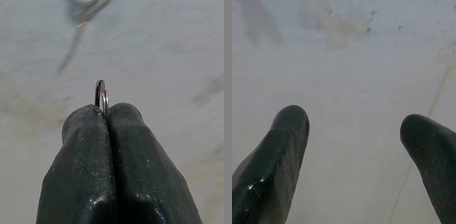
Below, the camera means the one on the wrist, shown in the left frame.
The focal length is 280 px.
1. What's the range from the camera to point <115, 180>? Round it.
Approx. 7cm.
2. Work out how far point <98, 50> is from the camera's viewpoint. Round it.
Approx. 29cm.
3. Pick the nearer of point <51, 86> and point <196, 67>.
Point <196, 67>.
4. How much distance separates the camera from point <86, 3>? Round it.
Approx. 28cm.
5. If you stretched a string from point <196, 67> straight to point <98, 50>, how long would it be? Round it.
Approx. 10cm.
